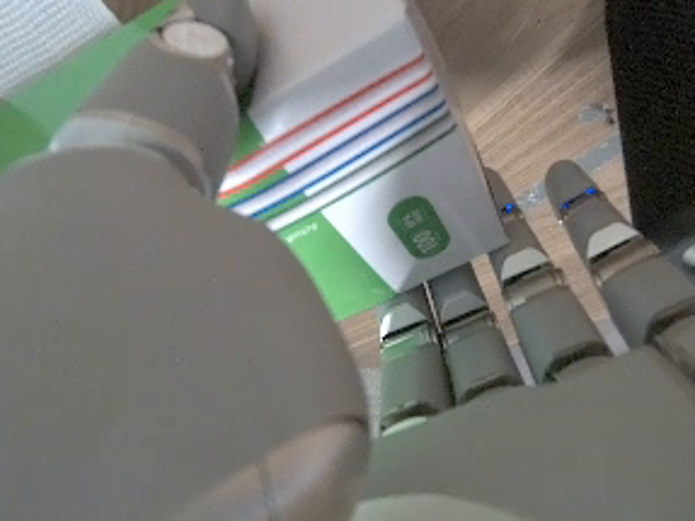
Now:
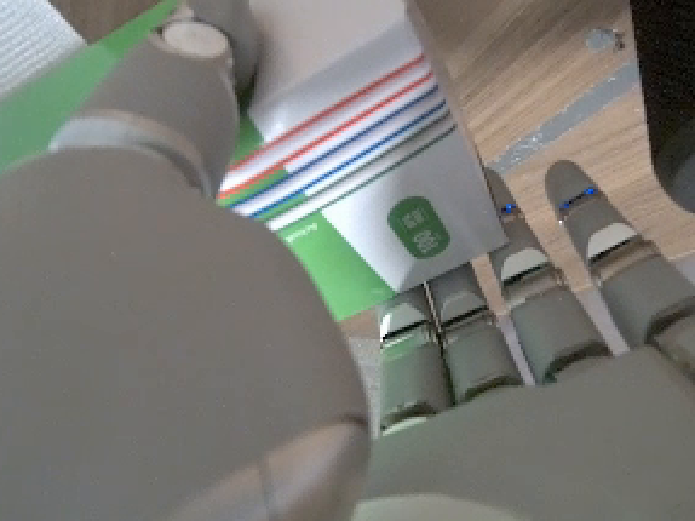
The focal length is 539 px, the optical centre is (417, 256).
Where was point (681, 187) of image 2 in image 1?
hidden
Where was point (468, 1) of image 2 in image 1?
[470, 83]
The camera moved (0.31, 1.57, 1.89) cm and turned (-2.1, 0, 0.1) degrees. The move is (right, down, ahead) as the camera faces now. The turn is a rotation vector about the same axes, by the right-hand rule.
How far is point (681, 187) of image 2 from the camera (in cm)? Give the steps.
In image 1: hidden, so can't triangulate
Estimated depth ≈ 14.9 cm
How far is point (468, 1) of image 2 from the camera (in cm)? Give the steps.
In image 1: (470, 83)
Lens distortion: small, but non-square pixels can throw off triangulation
Estimated depth ≈ 22.3 cm
